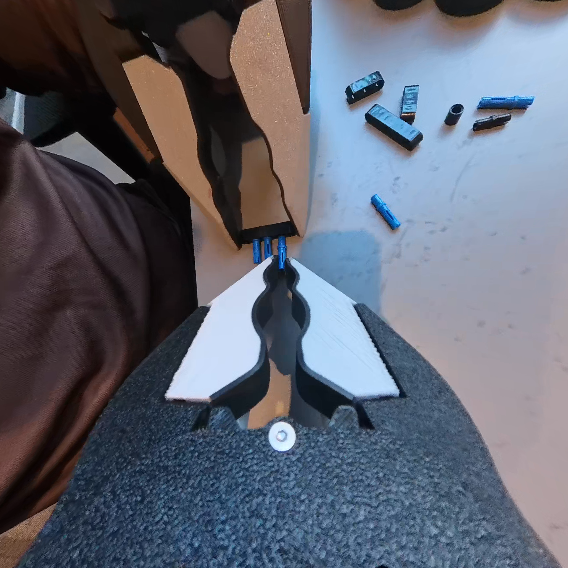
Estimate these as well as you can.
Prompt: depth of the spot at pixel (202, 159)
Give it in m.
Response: 0.128 metres

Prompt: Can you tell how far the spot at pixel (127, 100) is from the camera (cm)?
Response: 11.5 centimetres

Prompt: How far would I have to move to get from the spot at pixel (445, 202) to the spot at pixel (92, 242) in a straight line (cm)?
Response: 25.4 centimetres

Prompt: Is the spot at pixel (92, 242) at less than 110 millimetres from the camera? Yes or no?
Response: no

